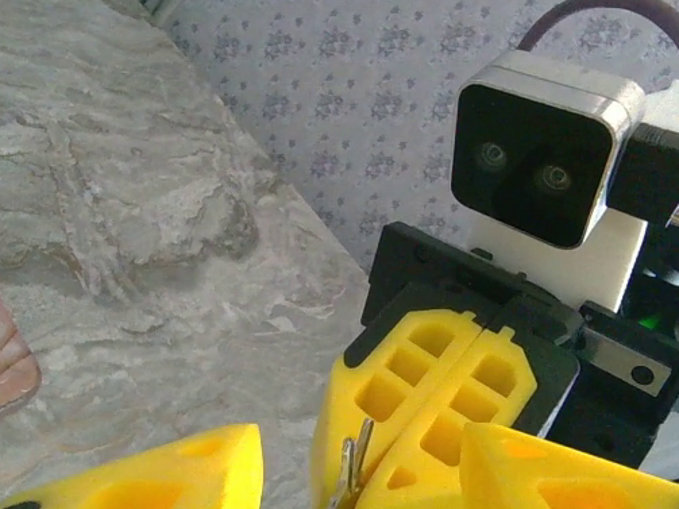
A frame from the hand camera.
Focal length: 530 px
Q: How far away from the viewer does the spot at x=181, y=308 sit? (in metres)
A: It's about 0.470 metres away.
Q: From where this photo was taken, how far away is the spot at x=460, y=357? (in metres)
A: Close to 0.137 metres.
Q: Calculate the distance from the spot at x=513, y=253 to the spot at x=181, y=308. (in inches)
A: Best guess: 14.1 inches.
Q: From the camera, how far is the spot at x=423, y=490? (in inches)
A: Approximately 4.4 inches.
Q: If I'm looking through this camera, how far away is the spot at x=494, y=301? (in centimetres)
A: 16.2 centimetres from the camera.
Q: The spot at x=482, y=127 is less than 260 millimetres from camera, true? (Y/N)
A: Y
